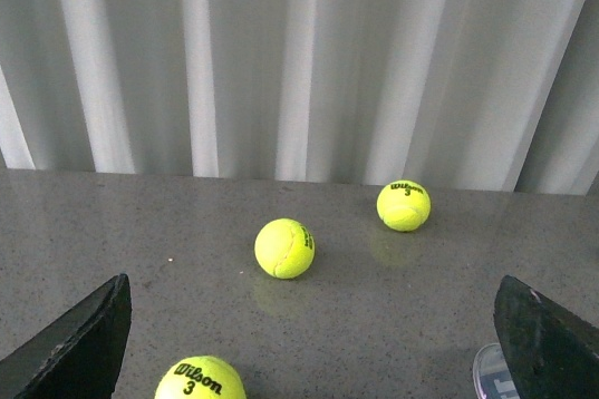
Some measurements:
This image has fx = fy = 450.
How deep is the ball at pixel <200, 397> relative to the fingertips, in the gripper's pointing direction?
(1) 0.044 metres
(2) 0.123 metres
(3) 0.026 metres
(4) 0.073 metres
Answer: 2
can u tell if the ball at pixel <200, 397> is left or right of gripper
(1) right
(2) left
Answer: 2
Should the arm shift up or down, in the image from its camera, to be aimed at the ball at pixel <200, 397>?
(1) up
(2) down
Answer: 2
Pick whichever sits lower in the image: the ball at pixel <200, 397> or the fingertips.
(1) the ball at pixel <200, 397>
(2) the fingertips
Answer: 1
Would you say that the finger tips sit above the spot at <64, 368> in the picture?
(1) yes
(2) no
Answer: 1
